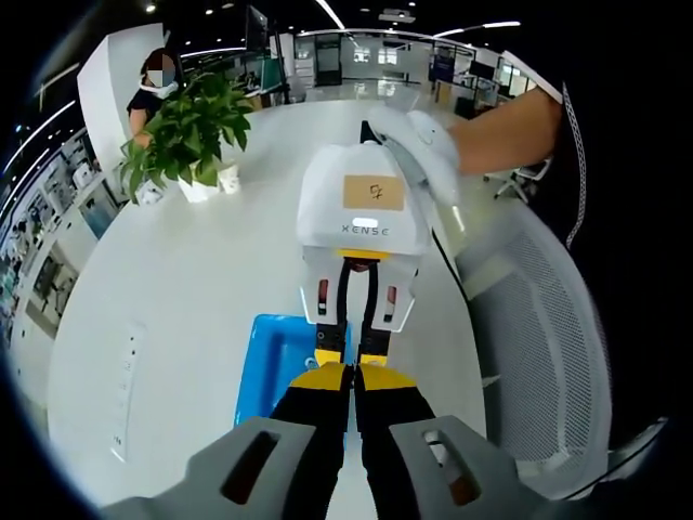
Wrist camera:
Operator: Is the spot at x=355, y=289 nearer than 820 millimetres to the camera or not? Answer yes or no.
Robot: Yes.
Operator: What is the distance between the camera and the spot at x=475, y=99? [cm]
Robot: 340.9 centimetres.
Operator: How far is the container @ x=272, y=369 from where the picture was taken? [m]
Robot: 0.267 metres.
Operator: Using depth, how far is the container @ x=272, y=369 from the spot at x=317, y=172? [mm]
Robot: 264 millimetres.
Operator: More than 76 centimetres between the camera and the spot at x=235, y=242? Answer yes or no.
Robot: No.
